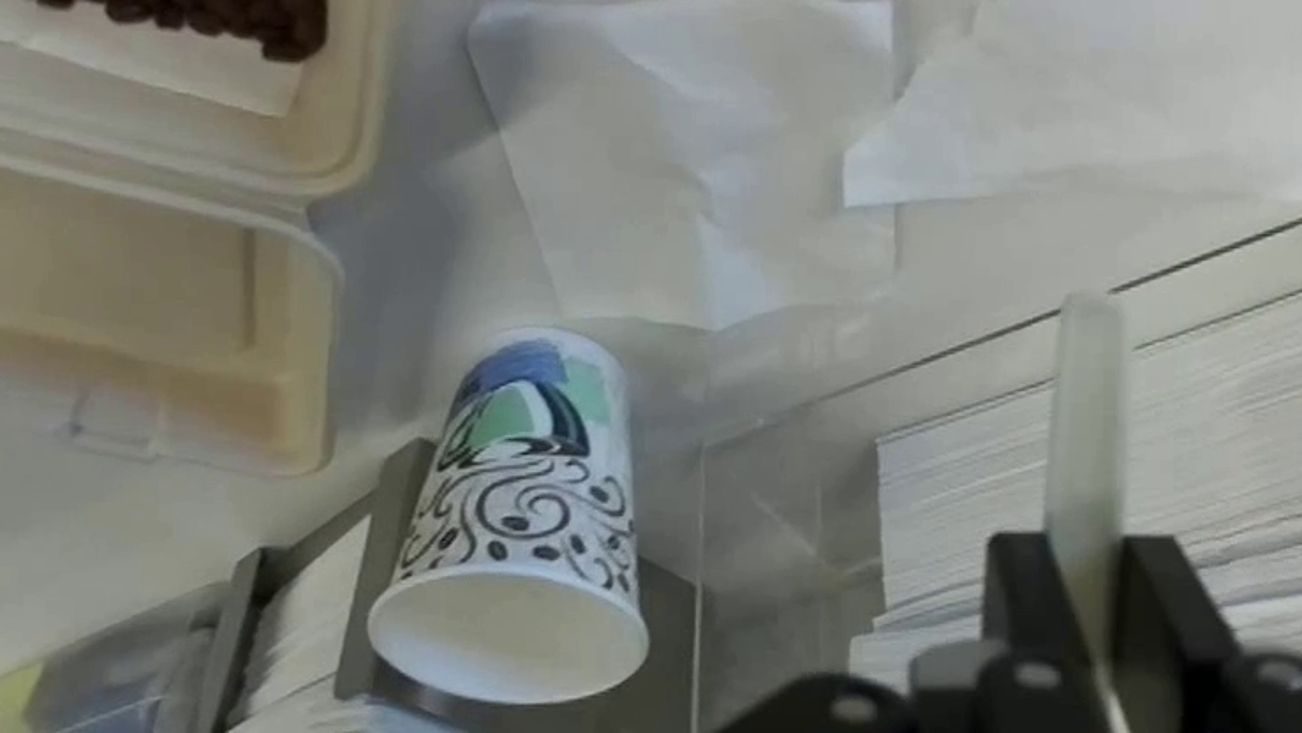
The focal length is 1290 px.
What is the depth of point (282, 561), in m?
0.57
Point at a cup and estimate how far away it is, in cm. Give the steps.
Pixel: (503, 622)
Opposite edges: (484, 358), (514, 702)
Apparent span = √((514 − 484)² + (702 − 358)²) = 345 px
Physical span ≈ 12.2 cm
Depth = focal length × physical span / apparent span = 1290 × 12.2 / 345 = 45.6 cm
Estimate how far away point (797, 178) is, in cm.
41.3
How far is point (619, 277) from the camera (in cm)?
44.5
